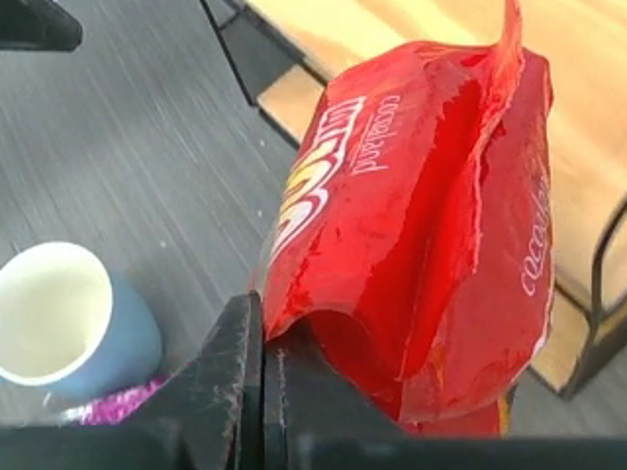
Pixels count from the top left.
Give the depth of the spot at pixel (349, 459) relative to the camera. (Unit: mm) Number only. Answer: 42
Say which is more distant from the camera: the spot at pixel (594, 112) or the spot at pixel (473, 420). Answer: spot at pixel (594, 112)
I want to know how far the spot at pixel (294, 257) is from the camera. (Unit: mm) Number only. Answer: 126
